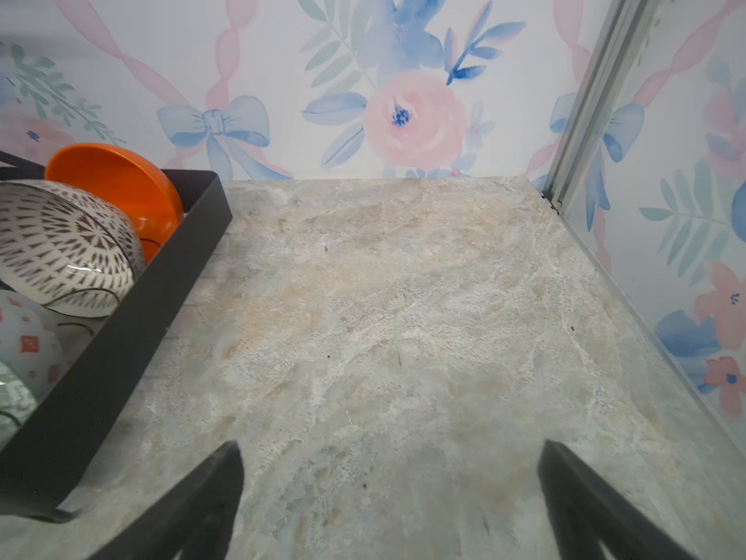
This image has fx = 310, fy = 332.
**Lateral offset direction of the orange bowl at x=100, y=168 relative to the TCP: left or right?**
For the orange bowl, it's left.

**Quick check: fingertips to the orange bowl, along the approach axis, how far, in centimeters?**
Around 25.0 centimetres forward.

**Along the gripper frame's vertical axis, how far is the orange bowl from where the gripper points, in centimeters?**
That's 4.3 centimetres up, gripper frame.

